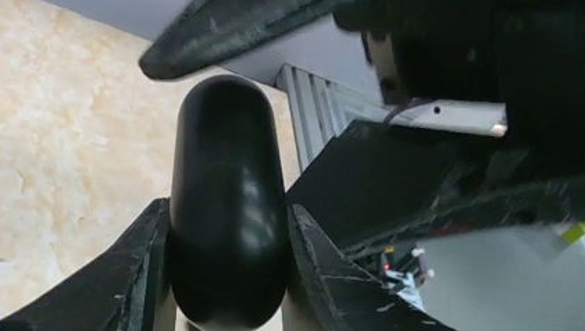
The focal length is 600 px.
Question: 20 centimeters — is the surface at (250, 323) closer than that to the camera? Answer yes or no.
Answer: yes

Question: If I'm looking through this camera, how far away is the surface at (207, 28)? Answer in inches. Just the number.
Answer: 5.1

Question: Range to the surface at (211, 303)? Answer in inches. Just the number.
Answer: 4.4

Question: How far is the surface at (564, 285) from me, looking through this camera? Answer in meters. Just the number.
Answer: 0.868

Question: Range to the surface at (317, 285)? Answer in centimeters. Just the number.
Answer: 9.4

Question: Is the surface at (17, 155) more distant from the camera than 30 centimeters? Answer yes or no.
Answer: yes

